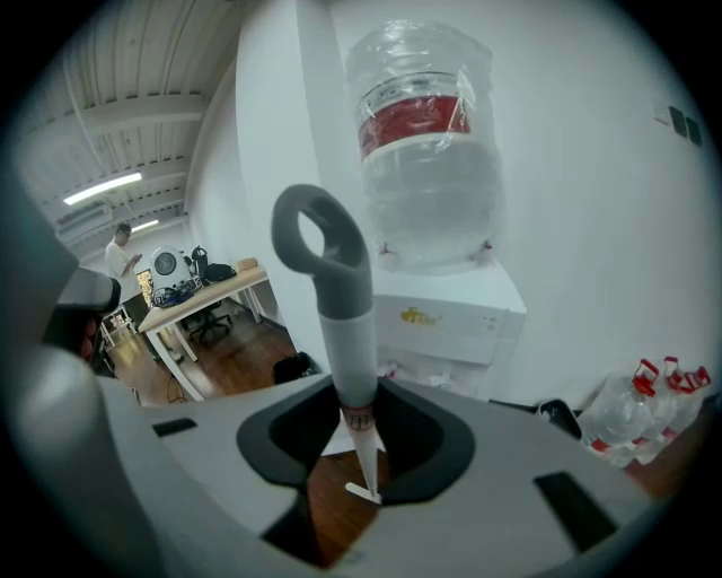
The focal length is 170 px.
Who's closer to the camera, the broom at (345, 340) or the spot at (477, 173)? The broom at (345, 340), I think.
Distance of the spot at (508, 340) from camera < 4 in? no
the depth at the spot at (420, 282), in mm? It's roughly 274 mm from the lens.
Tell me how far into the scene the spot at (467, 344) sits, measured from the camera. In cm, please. Looks like 22.2 cm.
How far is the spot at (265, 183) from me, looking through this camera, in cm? 58.8 cm from the camera.
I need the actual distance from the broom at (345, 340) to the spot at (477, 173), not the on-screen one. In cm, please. 27.2 cm or so.
